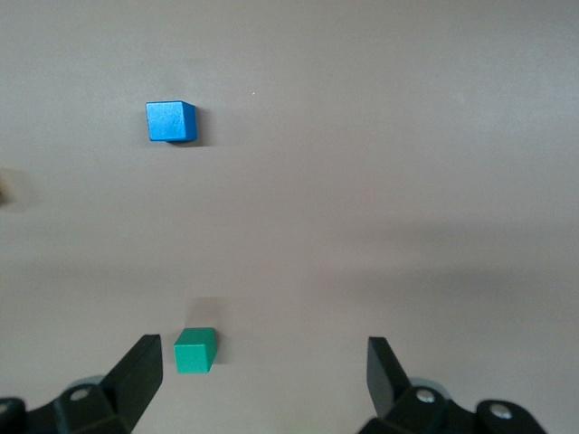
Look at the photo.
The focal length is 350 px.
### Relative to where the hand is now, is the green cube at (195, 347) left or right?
left

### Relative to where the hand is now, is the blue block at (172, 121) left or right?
left

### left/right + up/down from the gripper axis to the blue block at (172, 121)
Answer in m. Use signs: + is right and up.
[-0.140, 0.150]

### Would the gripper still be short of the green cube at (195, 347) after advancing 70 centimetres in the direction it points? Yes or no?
No.

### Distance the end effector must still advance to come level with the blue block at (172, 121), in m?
0.305

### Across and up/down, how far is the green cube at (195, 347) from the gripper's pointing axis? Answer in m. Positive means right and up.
[-0.129, -0.173]

